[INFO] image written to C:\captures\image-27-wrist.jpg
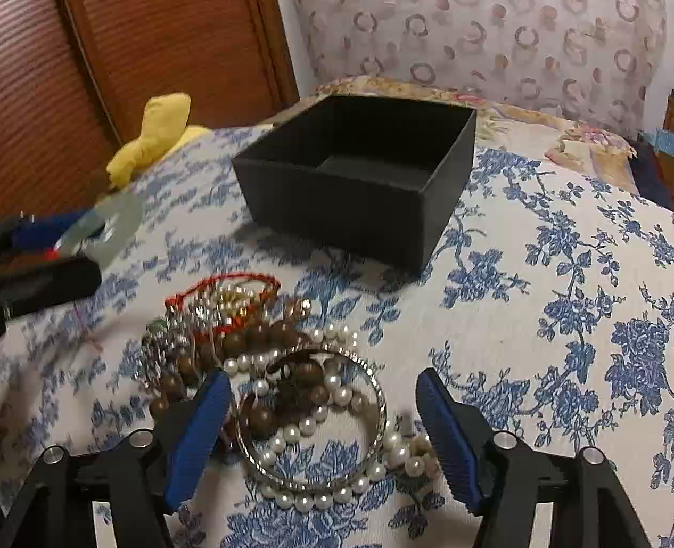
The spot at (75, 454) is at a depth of 0.127 m.
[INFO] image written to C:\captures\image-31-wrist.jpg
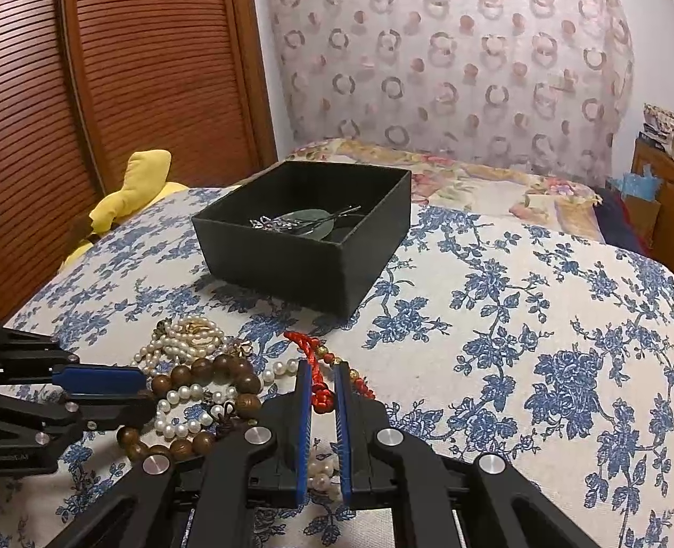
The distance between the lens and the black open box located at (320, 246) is 0.180 m.
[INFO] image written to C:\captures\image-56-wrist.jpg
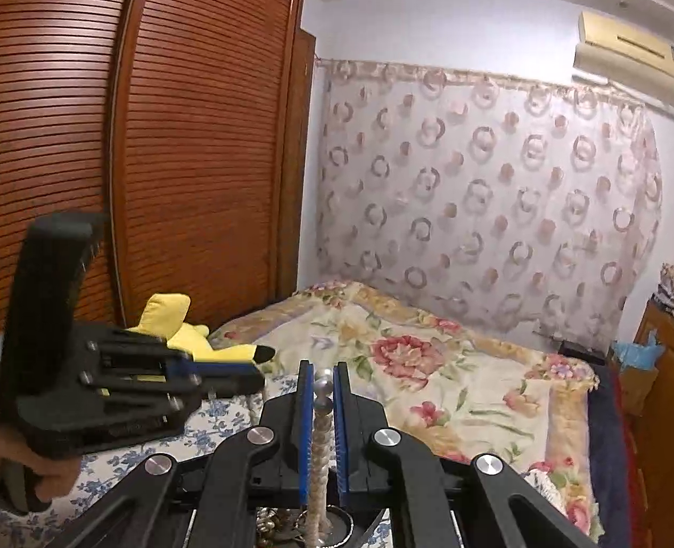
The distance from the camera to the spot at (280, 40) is 1.076 m.
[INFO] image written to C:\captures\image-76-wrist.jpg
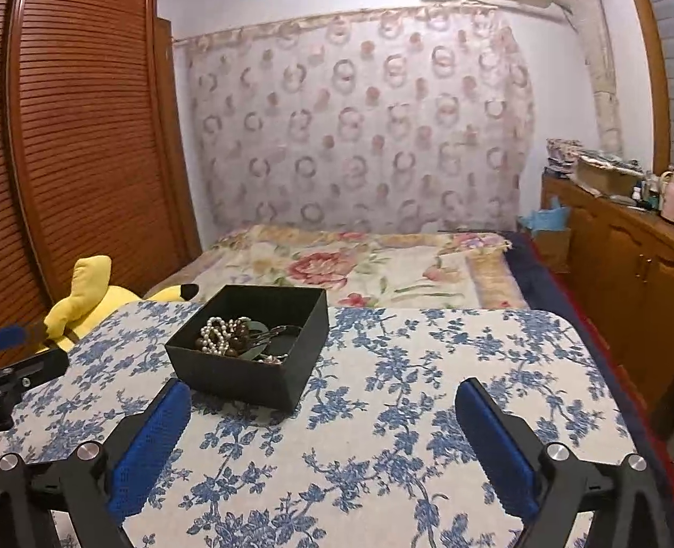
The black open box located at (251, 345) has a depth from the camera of 0.328 m.
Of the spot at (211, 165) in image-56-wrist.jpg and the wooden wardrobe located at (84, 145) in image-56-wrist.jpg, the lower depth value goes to the wooden wardrobe located at (84, 145) in image-56-wrist.jpg.
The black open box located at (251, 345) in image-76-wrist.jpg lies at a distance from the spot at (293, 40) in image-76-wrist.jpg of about 2.154 m.
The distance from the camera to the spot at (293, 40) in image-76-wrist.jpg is 1.744 m.
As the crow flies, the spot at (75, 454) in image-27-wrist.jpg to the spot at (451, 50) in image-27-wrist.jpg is 2.166 m.
